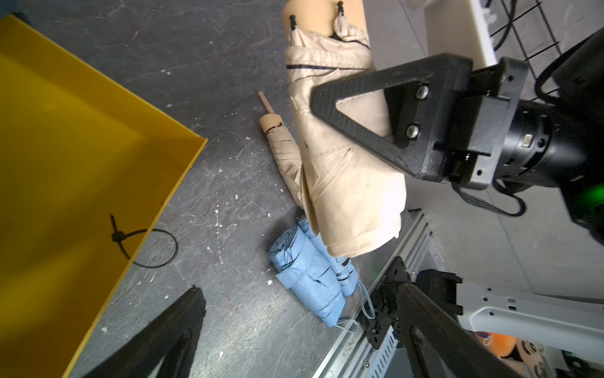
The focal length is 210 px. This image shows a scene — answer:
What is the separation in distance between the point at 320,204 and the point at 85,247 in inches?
7.74

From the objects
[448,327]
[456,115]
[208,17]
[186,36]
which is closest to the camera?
[448,327]

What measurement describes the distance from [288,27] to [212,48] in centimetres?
33.3

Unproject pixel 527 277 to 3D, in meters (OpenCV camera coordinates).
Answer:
(0.605, 0.241, 0.564)

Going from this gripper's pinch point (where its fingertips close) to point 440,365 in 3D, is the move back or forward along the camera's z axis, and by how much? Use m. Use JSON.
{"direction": "back", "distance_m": 0.017}

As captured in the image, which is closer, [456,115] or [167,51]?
[456,115]

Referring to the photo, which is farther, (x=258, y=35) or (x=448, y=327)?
(x=258, y=35)

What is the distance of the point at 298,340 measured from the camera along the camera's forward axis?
333 millimetres

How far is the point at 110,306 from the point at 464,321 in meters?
0.47

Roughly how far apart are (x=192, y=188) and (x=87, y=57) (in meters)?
0.20

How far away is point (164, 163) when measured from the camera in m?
0.22

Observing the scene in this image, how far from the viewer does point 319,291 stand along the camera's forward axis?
1.090 ft

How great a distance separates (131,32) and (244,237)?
327 mm

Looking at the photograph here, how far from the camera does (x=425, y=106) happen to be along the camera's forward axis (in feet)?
0.38

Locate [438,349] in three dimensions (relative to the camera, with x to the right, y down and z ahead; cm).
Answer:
(4.6, 5.2, 7.0)

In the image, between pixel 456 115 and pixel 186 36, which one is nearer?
pixel 456 115

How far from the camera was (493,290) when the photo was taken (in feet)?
1.07

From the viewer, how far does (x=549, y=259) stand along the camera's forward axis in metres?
0.52

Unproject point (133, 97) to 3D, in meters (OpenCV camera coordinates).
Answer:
(-0.134, -0.063, 0.169)

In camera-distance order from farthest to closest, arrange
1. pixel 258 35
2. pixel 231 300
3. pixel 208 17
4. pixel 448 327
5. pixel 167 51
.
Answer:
pixel 258 35 → pixel 208 17 → pixel 167 51 → pixel 231 300 → pixel 448 327

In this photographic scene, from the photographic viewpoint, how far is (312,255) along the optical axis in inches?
13.12

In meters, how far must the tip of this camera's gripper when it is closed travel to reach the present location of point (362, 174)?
0.08

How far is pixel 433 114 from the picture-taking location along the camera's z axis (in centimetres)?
11.7

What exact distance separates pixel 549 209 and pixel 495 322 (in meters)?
0.37

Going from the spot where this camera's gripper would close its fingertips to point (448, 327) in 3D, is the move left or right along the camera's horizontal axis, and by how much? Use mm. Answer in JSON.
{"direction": "right", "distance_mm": 47}

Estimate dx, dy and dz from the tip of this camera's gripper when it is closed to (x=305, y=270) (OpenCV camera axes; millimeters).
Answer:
(6, 76, 226)

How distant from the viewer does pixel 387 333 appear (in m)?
0.45
